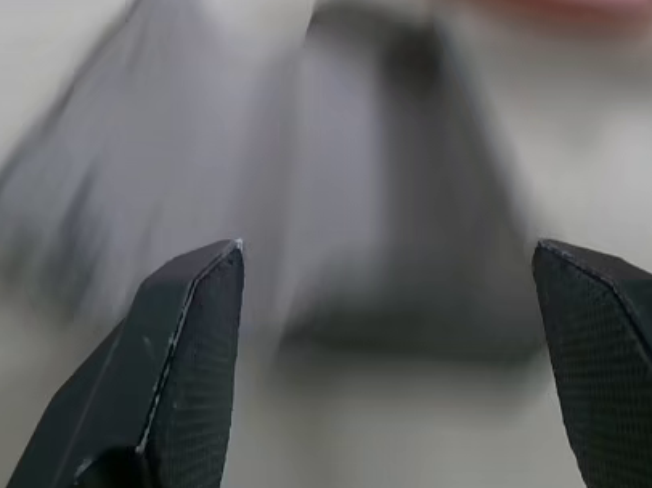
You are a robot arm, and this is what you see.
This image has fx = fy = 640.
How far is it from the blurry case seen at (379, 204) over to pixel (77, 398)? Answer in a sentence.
They're about 119 mm apart.
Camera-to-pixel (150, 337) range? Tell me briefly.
Around 69 mm.
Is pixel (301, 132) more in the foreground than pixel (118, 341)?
Nope.
